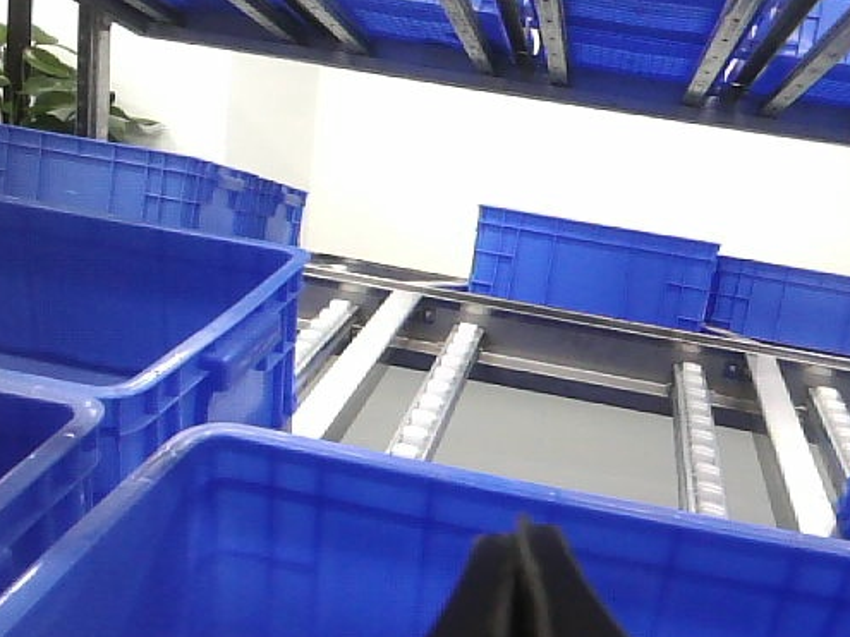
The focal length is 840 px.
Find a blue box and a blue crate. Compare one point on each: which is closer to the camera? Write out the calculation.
Blue box: at (550, 261), depth ≈ 153.7 cm
Blue crate: at (169, 323), depth ≈ 83.8 cm
Compare the depths: 83.8 < 153.7
Closer: blue crate
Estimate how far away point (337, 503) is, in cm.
49.2
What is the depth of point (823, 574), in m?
0.47
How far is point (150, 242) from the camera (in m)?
0.81
